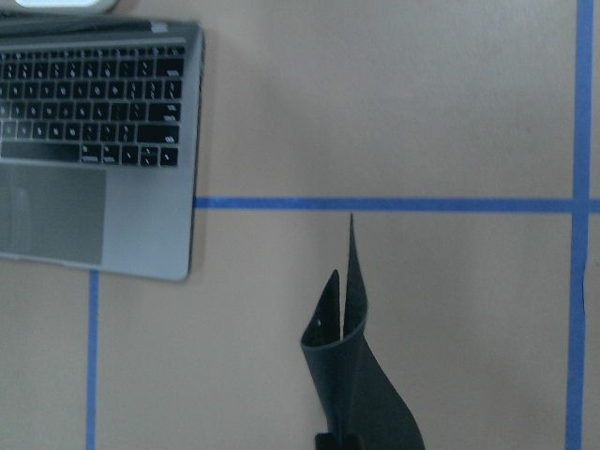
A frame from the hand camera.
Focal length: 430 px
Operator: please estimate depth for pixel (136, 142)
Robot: approx. 0.374 m
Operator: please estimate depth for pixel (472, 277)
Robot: approx. 0.309 m
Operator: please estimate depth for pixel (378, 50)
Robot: approx. 0.326 m
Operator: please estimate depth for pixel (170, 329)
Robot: approx. 0.374 m
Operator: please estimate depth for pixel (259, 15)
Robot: approx. 0.351 m
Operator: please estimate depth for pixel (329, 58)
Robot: approx. 0.336 m
